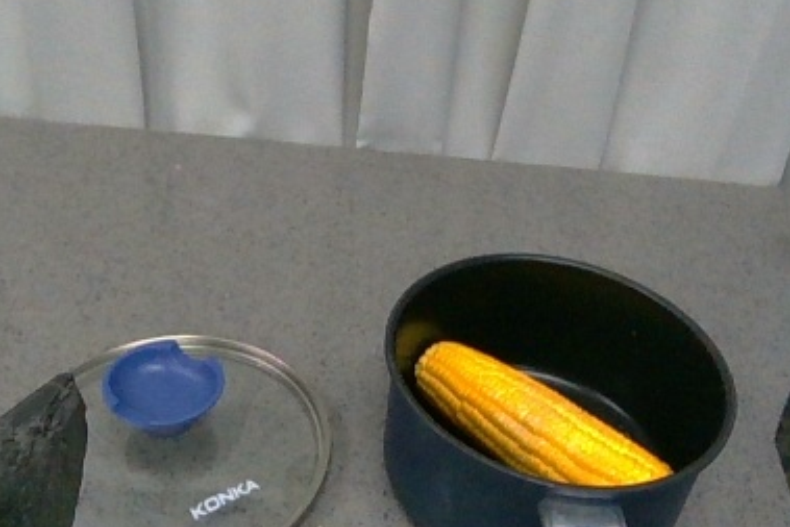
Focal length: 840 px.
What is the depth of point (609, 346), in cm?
47.3
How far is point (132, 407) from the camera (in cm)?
40.8
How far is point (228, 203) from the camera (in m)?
0.666
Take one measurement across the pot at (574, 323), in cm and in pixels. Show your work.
True span ≈ 13.6 cm
Edge pixels: (391, 481), (682, 504)
Apparent span = √((682 − 391)² + (504 − 481)²) = 292 px
